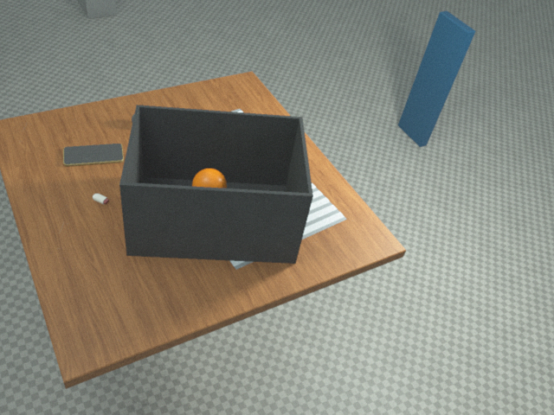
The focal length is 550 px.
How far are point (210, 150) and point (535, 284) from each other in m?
1.528

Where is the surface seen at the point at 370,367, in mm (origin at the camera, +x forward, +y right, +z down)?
(1831, 309, 535)

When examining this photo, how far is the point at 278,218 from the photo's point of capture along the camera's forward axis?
113.5 cm

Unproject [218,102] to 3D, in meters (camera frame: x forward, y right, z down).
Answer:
(1.638, -0.176, -0.317)

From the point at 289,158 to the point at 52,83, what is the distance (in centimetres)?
181.6

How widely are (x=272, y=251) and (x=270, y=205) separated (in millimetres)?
147

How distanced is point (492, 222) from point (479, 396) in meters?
0.852

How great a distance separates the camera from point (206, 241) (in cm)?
117.7

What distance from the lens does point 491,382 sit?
73.11 inches

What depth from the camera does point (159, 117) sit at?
124.0 cm

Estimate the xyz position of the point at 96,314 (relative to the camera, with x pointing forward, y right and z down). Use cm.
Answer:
(109.0, -36.4, 21.6)

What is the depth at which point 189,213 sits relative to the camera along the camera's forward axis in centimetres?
111.1

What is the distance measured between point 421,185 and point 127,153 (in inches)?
66.91

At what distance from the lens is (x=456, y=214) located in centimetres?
240.4

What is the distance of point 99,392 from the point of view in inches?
64.66

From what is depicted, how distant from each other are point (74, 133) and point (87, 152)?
98mm

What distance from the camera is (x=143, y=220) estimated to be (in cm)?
111.7

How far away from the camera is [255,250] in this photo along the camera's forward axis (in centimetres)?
120.7
